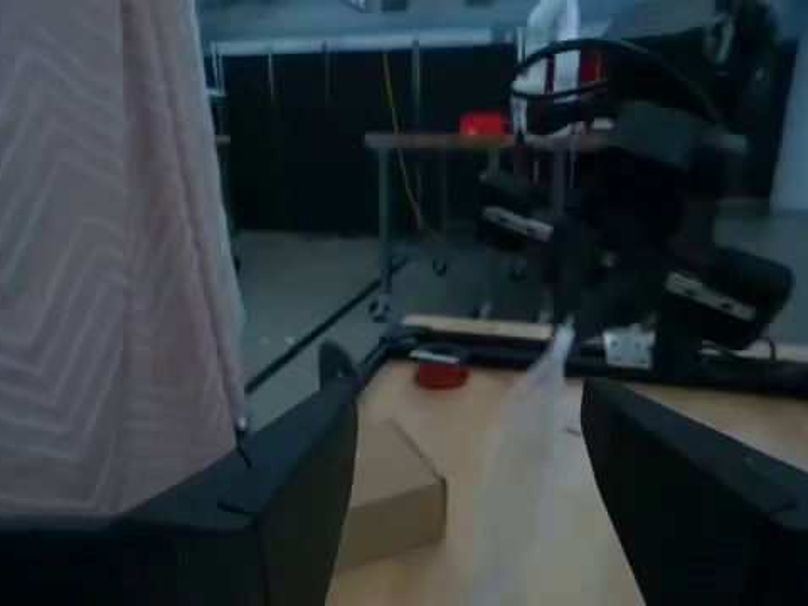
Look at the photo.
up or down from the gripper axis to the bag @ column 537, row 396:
down
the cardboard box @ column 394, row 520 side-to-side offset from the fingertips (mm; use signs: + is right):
-30
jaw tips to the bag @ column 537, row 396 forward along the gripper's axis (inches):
6.0
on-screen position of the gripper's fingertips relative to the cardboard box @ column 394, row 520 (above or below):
above
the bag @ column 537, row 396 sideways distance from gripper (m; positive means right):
0.049
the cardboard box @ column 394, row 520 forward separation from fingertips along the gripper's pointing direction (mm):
210
